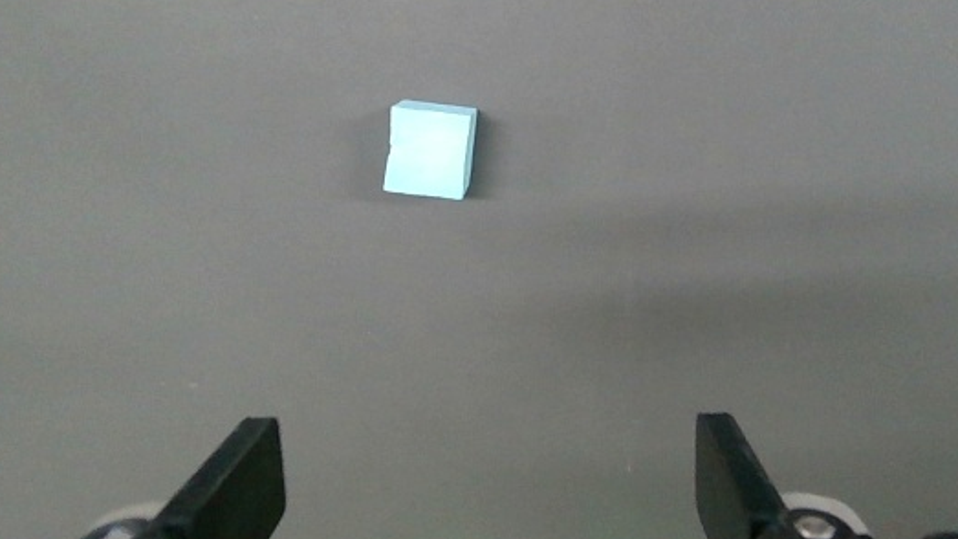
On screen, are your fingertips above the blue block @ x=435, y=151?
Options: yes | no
no
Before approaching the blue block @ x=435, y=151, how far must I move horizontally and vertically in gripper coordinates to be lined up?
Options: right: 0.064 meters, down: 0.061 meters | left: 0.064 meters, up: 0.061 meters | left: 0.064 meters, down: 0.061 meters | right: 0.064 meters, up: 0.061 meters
left: 0.064 meters, up: 0.061 meters
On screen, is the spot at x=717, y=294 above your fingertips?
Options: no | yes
yes
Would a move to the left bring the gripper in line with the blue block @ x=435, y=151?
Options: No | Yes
Yes
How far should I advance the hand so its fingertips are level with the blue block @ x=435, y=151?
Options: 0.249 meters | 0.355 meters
0.355 meters
